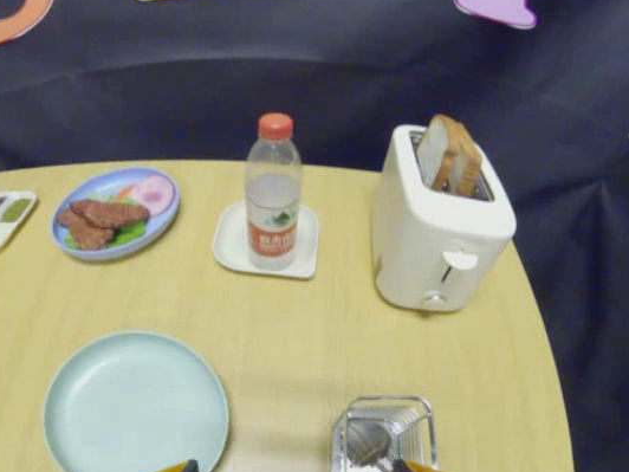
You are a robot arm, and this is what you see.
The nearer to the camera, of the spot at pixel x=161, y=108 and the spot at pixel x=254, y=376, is the spot at pixel x=254, y=376.
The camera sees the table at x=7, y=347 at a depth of 35 cm.
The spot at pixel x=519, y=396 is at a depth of 37 cm.
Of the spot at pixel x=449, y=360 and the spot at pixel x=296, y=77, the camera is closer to the spot at pixel x=449, y=360.
